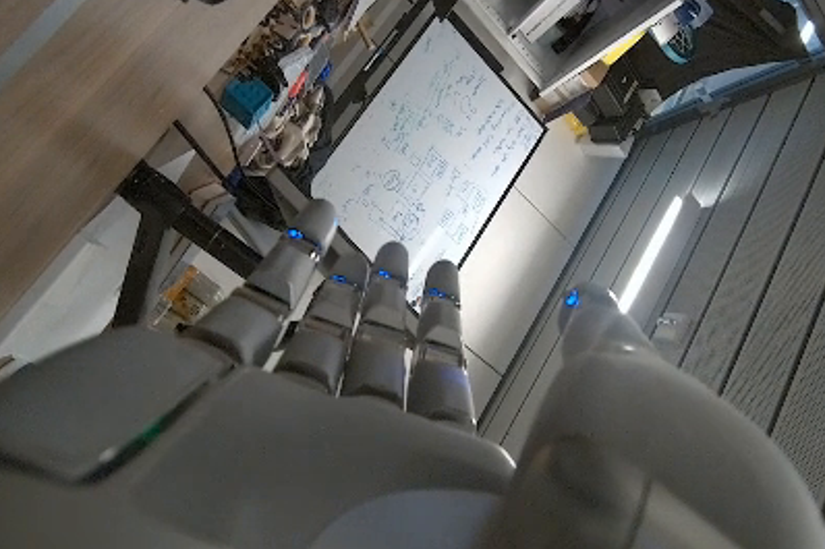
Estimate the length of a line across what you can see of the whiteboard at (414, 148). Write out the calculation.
True span ~ 77.7 cm
Endpoints: (366, 112), (493, 208)
Span in pixels = sqrt((493 - 366)**2 + (208 - 112)**2) = 159 px
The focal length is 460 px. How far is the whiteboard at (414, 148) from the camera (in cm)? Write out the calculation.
Distance = focal length * true span / span in pixels = 460 * 77.7 / 159 = 224.8 cm
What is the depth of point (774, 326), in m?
1.606
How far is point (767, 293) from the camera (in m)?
1.696
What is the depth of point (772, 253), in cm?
176.9
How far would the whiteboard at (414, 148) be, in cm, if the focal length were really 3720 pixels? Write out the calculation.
Distance = focal length * true span / span in pixels = 3720 * 77.7 / 159 = 1817.9 cm
